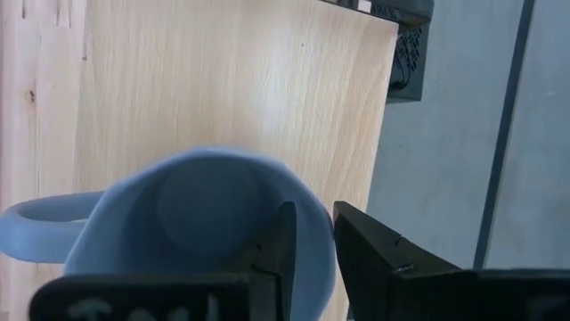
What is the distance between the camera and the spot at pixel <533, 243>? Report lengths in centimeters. 173.4 centimeters
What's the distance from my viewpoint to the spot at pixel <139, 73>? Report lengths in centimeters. 16.9 centimeters
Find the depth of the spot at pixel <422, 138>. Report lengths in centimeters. 141.5 centimeters
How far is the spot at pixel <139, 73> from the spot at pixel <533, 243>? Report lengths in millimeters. 2288 millimeters
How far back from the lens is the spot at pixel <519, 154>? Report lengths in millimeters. 1614 millimeters
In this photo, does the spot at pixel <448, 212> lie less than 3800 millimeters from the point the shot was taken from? yes
